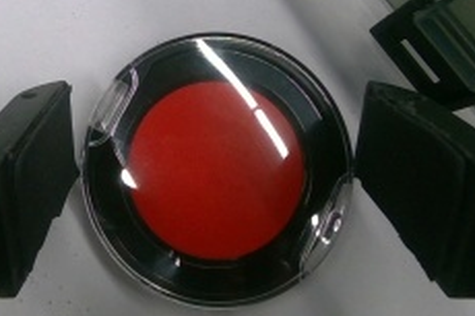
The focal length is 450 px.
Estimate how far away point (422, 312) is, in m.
0.108
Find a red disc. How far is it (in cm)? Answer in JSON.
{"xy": [213, 174], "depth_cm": 10.2}
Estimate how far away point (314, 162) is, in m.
0.103
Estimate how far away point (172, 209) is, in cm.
10.1
